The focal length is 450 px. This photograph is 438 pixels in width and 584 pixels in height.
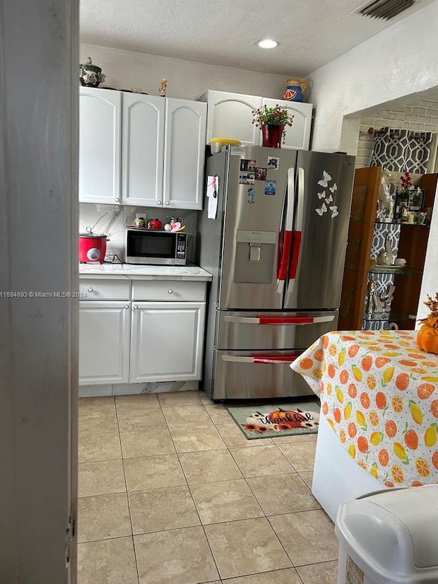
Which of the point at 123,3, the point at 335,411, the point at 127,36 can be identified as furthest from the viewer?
the point at 127,36

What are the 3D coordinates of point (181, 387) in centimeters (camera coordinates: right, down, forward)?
(-30, 76, 357)

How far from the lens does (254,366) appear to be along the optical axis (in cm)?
333

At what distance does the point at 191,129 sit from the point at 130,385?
2.03 metres

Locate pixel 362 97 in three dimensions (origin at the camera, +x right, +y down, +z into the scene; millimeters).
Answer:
(1022, -1383, 3220)

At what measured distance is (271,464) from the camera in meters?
2.60

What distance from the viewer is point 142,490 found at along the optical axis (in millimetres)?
2291

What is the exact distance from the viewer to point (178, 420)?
308cm

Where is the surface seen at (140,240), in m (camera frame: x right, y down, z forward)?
(-0.61, -0.40, 3.55)

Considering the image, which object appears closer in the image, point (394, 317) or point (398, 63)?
point (398, 63)

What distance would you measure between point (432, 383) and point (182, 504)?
52.5 inches

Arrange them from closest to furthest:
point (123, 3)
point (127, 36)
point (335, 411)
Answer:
point (335, 411), point (123, 3), point (127, 36)

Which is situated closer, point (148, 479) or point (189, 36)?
point (148, 479)

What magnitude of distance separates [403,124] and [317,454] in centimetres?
303

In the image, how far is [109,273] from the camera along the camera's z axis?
10.2 ft

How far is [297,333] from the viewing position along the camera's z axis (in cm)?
337

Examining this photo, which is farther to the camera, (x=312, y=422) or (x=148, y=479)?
(x=312, y=422)

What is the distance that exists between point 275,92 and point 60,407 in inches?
158

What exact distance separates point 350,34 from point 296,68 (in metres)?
0.81

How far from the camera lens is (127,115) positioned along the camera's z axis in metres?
3.34

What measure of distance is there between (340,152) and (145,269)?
65.6 inches

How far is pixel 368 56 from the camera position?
313 centimetres

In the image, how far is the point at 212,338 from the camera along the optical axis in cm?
334
